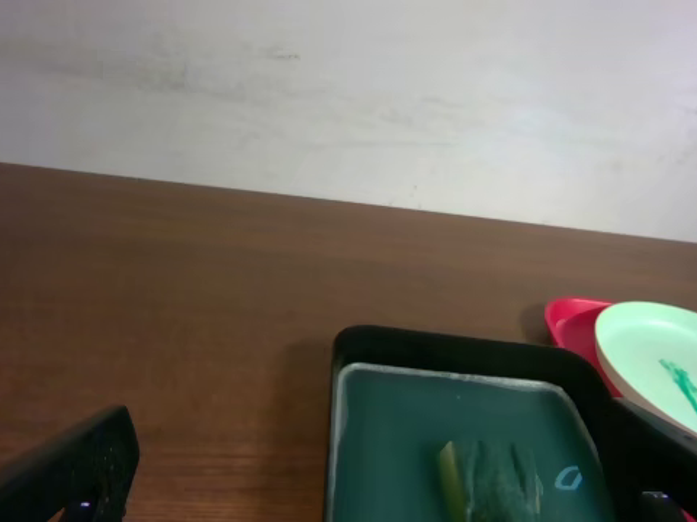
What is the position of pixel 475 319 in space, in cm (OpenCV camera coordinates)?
(12.0, 5.5, 44.0)

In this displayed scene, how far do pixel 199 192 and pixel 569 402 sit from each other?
1.561 ft

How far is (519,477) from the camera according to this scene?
0.925 feet

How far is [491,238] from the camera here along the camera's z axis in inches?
23.53

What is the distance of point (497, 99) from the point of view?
572 millimetres

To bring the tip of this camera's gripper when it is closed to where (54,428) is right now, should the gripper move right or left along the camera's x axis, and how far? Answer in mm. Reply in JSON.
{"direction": "left", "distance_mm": 176}

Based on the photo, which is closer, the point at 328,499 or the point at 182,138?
the point at 328,499

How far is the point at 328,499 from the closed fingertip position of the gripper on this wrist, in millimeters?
190

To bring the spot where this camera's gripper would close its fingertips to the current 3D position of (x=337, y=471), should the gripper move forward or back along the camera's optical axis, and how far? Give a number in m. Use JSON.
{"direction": "forward", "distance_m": 0.181}

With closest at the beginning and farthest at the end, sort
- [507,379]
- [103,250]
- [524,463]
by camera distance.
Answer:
1. [524,463]
2. [507,379]
3. [103,250]

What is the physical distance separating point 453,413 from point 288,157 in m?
0.395

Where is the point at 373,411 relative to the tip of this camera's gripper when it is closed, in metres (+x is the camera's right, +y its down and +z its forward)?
(0.014, 0.068, 0.223)

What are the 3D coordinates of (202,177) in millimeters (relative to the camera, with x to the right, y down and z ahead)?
(-186, -107, 612)

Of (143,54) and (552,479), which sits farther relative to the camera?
(143,54)

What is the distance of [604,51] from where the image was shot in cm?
54.5

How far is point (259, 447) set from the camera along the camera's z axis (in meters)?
0.289

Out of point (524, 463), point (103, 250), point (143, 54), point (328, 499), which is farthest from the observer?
point (143, 54)

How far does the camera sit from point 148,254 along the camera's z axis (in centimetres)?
46.2

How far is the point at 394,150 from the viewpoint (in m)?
0.601

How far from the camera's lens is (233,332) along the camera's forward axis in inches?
14.90

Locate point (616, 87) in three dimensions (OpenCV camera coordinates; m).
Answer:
(0.334, -0.216, 0.567)

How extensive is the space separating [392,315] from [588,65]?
1.313 feet

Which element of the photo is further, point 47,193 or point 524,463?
point 47,193

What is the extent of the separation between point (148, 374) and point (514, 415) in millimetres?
257

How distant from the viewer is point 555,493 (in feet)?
0.913

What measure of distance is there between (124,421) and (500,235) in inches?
22.63

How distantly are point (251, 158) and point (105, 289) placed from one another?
0.262 meters
